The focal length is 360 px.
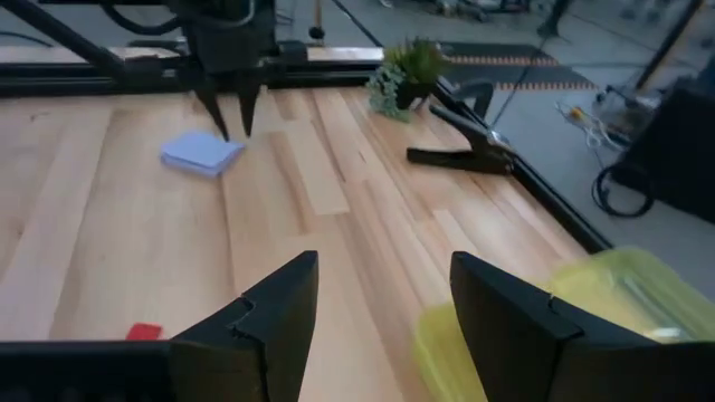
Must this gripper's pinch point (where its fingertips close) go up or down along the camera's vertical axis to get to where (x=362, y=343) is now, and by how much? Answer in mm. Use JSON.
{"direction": "down", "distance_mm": 98}

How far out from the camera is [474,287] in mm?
90

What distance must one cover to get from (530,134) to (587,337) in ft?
8.444

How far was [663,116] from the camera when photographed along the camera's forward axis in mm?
1765

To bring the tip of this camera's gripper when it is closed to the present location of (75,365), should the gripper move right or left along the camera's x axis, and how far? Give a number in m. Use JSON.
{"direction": "left", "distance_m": 0.038}

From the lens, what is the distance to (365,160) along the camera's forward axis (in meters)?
0.494

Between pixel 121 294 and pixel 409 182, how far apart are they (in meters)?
0.331

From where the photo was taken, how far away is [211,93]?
36.6 cm

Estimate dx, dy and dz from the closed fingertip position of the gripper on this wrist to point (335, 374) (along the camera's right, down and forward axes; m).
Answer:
(-0.026, 0.114, 0.169)

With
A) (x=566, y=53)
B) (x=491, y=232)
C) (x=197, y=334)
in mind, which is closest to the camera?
(x=197, y=334)

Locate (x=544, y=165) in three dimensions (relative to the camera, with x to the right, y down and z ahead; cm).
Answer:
(109.3, -21.6, 208.3)

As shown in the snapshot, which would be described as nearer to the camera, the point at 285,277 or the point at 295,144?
the point at 285,277

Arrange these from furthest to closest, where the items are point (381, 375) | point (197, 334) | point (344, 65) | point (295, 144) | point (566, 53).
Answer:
point (566, 53)
point (344, 65)
point (295, 144)
point (381, 375)
point (197, 334)

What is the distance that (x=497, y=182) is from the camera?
49.7 cm

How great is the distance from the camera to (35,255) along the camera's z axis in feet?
1.051

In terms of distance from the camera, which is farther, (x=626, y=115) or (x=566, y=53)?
(x=566, y=53)

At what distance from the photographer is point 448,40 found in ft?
11.533

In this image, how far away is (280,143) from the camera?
1.628 ft

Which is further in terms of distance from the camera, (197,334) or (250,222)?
(250,222)

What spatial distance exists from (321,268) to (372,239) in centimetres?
6.7

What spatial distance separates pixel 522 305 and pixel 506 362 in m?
0.014

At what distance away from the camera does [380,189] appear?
1.479 ft

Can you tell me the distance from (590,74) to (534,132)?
1.579 m

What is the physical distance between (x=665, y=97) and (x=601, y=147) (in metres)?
0.580

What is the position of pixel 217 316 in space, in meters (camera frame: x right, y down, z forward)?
(-0.025, 0.021, 0.065)

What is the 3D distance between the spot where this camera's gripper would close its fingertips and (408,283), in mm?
253

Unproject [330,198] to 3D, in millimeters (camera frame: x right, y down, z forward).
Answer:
(-30, -6, 426)
